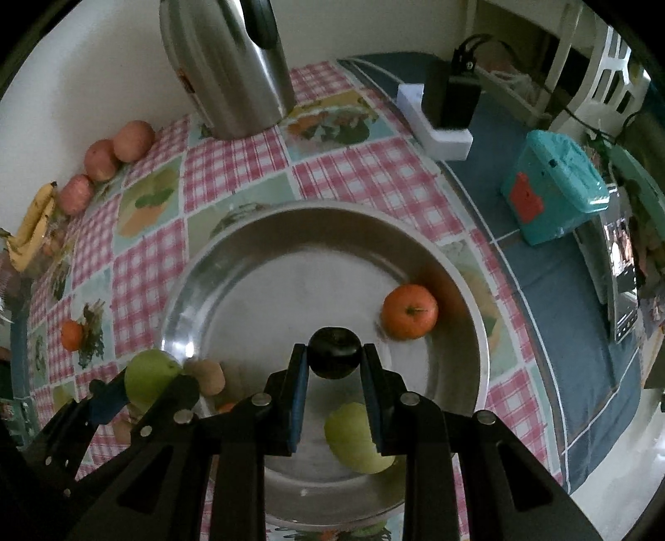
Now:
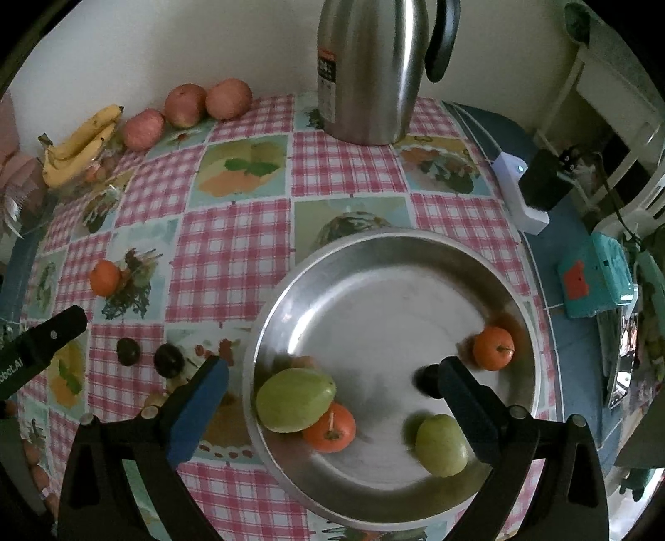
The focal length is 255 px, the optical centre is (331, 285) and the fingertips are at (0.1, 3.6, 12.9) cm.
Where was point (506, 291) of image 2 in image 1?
[409, 238]
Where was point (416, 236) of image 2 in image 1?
[282, 211]
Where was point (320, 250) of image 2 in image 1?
[193, 259]
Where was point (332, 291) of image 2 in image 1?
[222, 294]
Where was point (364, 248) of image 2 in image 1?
[234, 243]
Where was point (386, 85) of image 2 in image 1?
[243, 72]
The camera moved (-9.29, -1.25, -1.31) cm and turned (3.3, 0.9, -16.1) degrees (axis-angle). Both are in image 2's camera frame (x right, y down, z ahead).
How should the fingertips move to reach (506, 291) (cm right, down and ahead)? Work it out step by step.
Match in image 1: (409, 238)
Lens distortion: too large to triangulate
Depth ≈ 17.9 cm
Right of the camera ≈ 14.8 cm
Down from the camera ≈ 0.5 cm
From the fingertips = (right, down, depth) - fingertips = (14.8, 0.5, 17.9) - (0.1, 3.6, 12.9) = (14.7, -3.1, 5.0) cm
Between the fingers? no
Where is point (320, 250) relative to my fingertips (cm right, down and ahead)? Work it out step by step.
Match in image 1: (193, 259)
Lens distortion: too large to triangulate
Depth ≈ 18.8 cm
Right of the camera = (x - centre x) × depth / focal length = (320 - 331) × 18.8 / 255 = -0.8 cm
Down from the camera = (y - centre y) × depth / focal length = (250 - 285) × 18.8 / 255 = -2.6 cm
From the fingertips = (right, down, depth) - fingertips = (-0.8, -2.6, 18.8) - (0.1, 3.6, 12.9) = (-0.9, -6.2, 5.9) cm
Between the fingers? no
